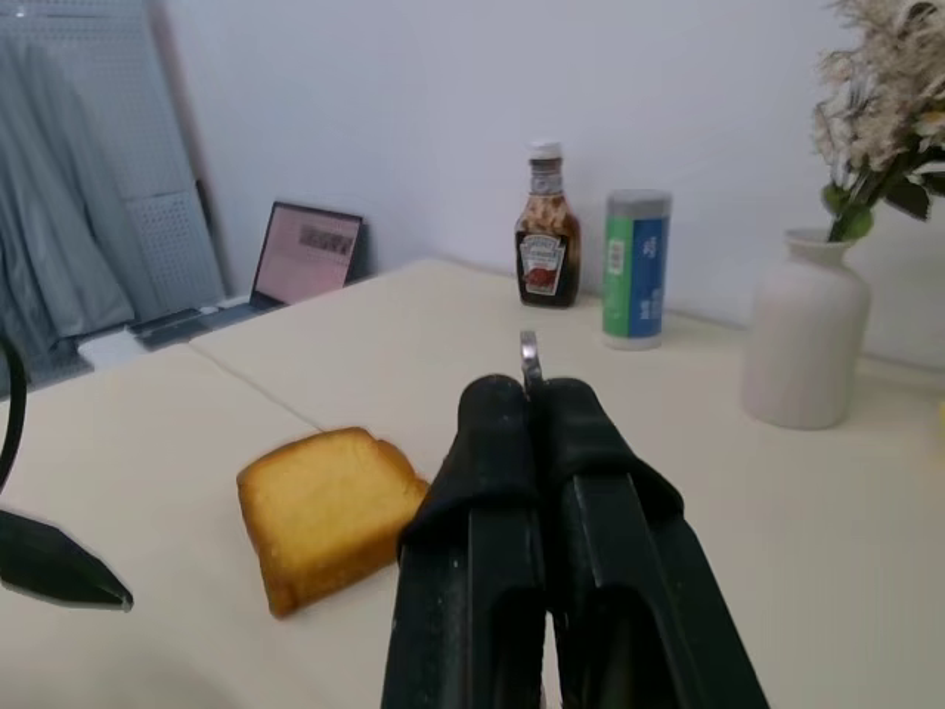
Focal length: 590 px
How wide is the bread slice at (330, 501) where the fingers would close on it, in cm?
A gripper closing on the bread slice at (330, 501) needs an opening of about 10.3 cm.
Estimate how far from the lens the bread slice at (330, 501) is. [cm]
The bread slice at (330, 501) lies at roughly 35.6 cm from the camera.
